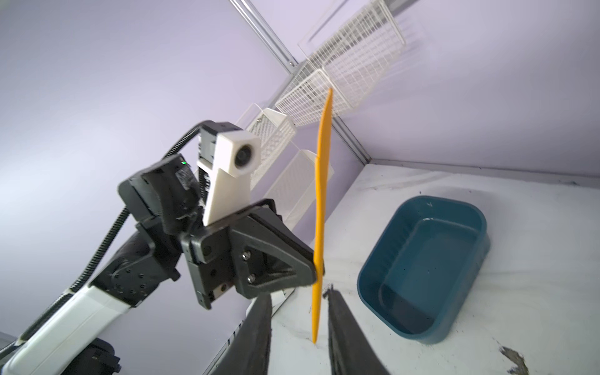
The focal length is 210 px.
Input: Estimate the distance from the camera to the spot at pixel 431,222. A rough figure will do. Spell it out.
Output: forty-six centimetres
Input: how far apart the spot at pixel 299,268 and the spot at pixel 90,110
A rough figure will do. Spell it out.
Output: sixty-seven centimetres
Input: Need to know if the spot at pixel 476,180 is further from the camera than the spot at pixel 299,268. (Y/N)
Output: Y
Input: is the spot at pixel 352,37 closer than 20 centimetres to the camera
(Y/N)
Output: N
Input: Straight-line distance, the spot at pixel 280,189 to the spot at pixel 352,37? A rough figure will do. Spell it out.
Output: forty-four centimetres
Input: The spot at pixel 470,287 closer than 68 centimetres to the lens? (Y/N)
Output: Y
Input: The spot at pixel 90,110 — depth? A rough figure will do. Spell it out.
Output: fifty-two centimetres
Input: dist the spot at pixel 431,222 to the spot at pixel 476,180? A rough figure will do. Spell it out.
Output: twelve centimetres
